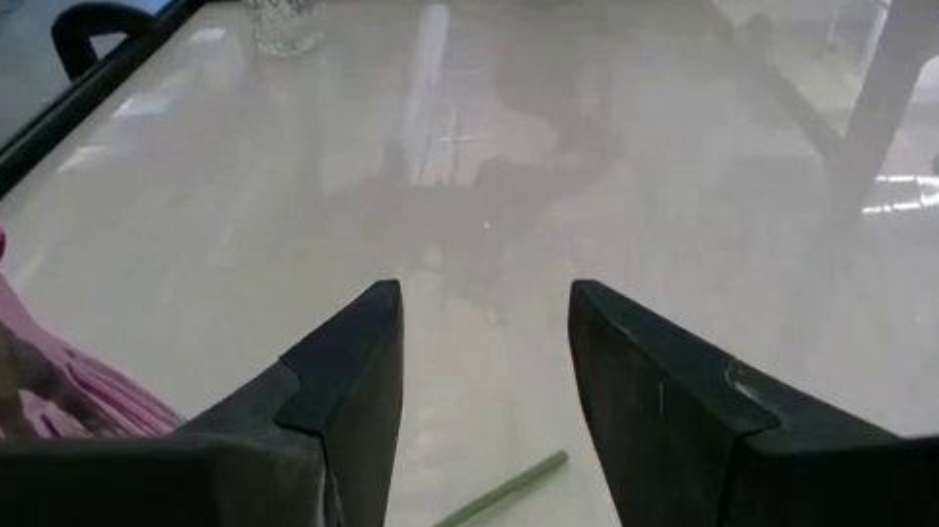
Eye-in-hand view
(1) I'm aiming for the pink vase: left or right from here?
Solution: left
